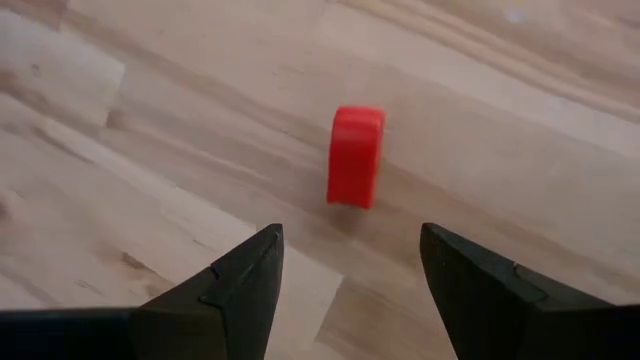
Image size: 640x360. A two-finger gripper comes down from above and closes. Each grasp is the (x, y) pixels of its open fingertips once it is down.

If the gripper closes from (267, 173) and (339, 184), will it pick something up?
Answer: No

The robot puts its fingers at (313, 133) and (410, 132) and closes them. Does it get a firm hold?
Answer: Yes

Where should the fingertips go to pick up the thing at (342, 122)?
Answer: [[312, 154], [408, 166]]

